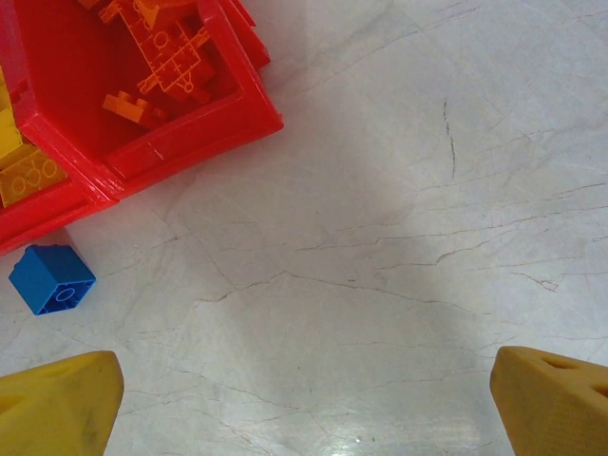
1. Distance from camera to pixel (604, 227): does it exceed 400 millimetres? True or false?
false
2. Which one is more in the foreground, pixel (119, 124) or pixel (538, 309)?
pixel (538, 309)
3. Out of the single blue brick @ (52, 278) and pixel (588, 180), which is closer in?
pixel (588, 180)
